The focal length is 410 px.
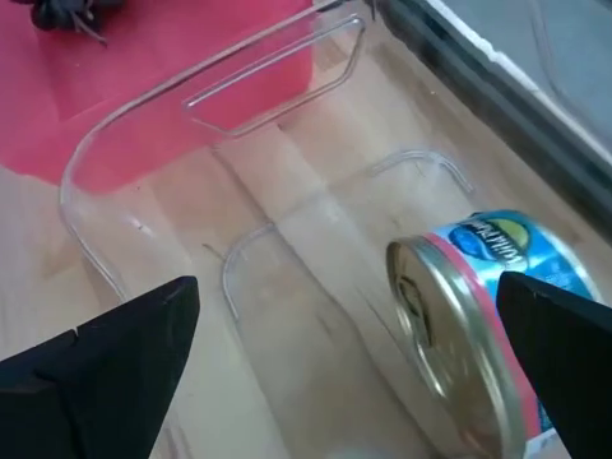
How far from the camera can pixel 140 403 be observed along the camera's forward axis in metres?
0.08

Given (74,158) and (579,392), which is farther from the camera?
(74,158)

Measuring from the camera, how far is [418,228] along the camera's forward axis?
21.8 cm

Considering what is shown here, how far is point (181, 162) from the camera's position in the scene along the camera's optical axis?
26.0 cm

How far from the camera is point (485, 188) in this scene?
219mm

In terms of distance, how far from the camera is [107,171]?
0.805 ft

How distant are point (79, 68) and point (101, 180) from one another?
0.362 ft

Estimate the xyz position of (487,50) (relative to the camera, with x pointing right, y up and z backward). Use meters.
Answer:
(0.103, 0.102, -0.230)

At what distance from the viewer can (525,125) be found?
212mm

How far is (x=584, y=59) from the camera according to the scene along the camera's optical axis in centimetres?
23.3

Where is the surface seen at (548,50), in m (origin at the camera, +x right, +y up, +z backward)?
(0.144, 0.106, -0.238)

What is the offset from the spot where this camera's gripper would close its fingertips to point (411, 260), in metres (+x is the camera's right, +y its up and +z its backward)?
(0.025, 0.006, -0.044)

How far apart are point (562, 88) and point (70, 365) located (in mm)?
263

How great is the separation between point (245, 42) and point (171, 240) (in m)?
0.12

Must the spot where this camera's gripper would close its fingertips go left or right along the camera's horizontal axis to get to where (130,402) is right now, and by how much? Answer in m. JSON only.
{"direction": "left", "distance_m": 0.046}

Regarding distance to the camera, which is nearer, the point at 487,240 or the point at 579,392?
the point at 579,392

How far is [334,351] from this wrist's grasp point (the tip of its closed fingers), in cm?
10.3

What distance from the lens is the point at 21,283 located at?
0.25 m

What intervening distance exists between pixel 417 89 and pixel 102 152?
0.18 metres

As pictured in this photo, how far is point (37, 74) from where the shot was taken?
0.29 m

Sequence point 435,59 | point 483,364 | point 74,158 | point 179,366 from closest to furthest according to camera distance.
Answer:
point 179,366
point 483,364
point 74,158
point 435,59

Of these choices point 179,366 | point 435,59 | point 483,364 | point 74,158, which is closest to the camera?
point 179,366

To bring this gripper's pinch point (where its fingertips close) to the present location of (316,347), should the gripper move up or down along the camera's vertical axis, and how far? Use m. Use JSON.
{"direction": "down", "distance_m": 0.041}

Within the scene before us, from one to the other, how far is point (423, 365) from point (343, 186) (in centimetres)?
10.4

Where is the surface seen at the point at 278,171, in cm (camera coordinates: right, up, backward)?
(-1.6, 3.4, -24.6)

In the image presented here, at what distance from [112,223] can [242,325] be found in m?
0.11

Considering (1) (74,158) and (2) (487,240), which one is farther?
(1) (74,158)
